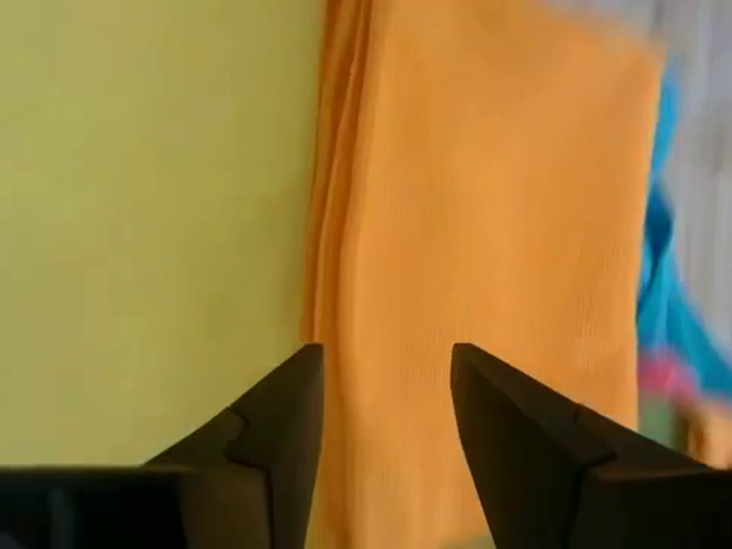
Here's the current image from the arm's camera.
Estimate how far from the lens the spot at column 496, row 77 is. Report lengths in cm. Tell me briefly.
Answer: Roughly 18.3 cm from the viewpoint.
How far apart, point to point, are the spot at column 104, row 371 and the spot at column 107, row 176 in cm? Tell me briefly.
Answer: Straight line: 6.0 cm.
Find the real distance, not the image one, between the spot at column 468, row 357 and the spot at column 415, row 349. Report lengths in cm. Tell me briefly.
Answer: About 7.3 cm.
